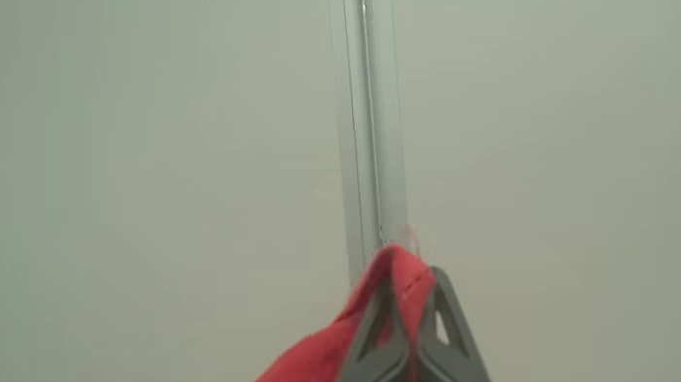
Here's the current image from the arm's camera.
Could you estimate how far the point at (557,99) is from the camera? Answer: 38.7 cm
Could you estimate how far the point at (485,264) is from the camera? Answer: 40.6 cm
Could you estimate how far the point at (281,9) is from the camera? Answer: 48.1 cm
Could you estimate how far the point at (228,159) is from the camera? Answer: 49.4 cm
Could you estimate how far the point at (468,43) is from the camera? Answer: 41.9 cm
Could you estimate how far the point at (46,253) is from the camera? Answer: 56.3 cm
